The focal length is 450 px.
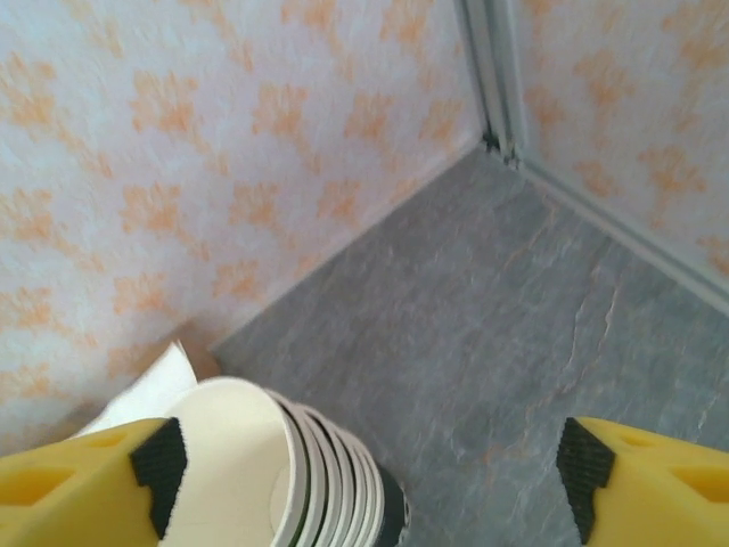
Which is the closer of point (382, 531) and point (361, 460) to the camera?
point (361, 460)

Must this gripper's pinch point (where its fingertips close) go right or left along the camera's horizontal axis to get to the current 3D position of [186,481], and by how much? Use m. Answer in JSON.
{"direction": "left", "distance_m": 0.088}

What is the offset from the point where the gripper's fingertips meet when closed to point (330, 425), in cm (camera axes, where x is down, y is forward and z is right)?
(4.7, 14.2, -2.1)

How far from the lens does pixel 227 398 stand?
8.64 inches

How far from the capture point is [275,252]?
1.607 feet

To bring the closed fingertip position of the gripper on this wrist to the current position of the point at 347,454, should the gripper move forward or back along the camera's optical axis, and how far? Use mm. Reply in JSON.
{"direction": "forward", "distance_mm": 142}

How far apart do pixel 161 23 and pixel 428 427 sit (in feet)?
1.197

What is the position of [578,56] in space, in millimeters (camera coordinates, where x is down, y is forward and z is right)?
(-178, 369, 174)

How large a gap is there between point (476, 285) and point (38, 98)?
0.371m

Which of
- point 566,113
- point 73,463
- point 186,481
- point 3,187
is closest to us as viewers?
point 73,463

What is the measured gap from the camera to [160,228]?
405 mm

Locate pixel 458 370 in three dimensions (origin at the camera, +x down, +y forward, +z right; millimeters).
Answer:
(87, 382, 77)

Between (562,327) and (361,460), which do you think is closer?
(361,460)

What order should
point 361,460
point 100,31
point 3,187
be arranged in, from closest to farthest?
point 361,460 → point 100,31 → point 3,187

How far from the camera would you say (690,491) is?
6.2 cm

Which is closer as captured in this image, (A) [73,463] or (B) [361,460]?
(A) [73,463]

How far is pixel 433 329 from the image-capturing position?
41.0 cm

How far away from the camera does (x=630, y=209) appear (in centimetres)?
43.7

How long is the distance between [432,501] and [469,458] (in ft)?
0.142

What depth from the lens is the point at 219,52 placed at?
33.9 cm

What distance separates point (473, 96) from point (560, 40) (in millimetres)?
129

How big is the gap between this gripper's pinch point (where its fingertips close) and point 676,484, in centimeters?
5.3

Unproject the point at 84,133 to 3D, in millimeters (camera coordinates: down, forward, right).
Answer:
(-101, 327, -211)

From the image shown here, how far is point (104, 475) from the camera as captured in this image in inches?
2.65

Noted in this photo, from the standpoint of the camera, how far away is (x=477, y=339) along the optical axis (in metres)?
0.390

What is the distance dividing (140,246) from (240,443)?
0.262 metres

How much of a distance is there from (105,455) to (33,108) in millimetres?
328
